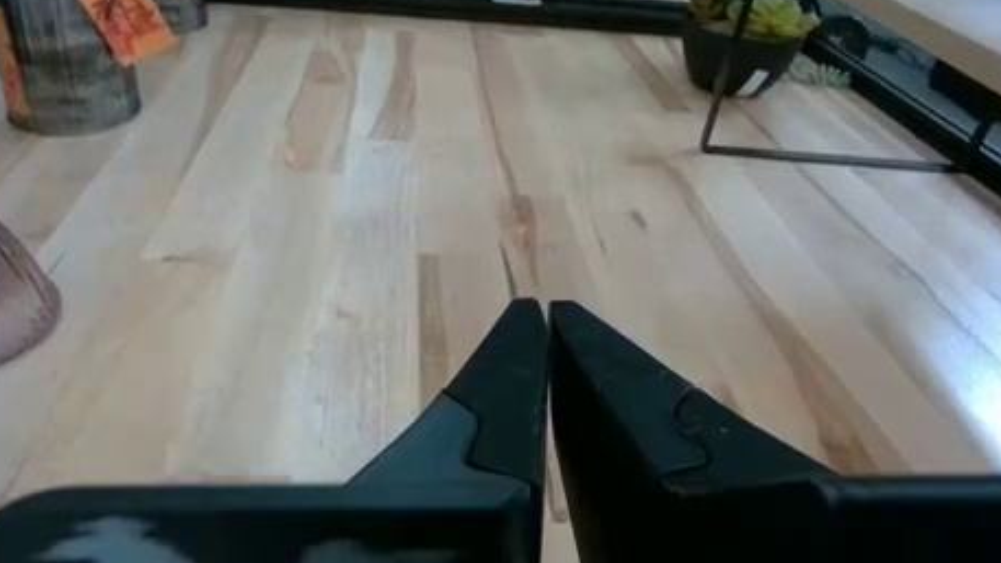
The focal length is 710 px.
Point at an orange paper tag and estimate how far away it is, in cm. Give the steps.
Location: (117, 1)
Endpoints: (100, 32), (152, 3)
Apparent size = √((152 − 100)² + (32 − 3)²) = 60 px
True size ≈ 3.4 cm
Distance = focal length × true size / apparent size = 710 × 3.4 / 60 = 40.2 cm
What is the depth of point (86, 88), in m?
0.424
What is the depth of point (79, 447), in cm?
24.3
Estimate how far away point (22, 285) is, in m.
0.284
